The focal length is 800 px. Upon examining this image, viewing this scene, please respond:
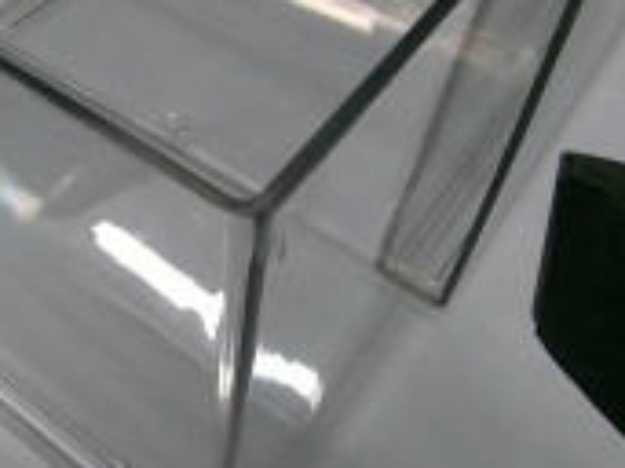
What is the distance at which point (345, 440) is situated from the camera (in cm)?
16.4

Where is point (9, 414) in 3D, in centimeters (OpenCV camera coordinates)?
(-6.1, 3.7, 15.6)

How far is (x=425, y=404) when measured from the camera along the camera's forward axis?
0.171 meters

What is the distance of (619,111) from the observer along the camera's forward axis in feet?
0.753

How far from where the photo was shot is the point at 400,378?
173 millimetres

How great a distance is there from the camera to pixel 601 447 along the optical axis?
6.72 inches

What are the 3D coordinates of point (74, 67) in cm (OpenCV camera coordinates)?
(-6.7, -4.7, 21.4)

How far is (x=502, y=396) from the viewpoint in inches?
6.86

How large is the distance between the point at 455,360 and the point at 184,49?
4.46 inches

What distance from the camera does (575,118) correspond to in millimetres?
225

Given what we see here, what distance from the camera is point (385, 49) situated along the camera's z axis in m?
0.234

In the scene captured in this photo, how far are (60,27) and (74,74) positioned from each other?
2.0 centimetres

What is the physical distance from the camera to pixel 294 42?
231 millimetres

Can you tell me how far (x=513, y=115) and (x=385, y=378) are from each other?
0.210 ft

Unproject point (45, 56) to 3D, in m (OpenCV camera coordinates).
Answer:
(-0.076, -0.050, 0.215)
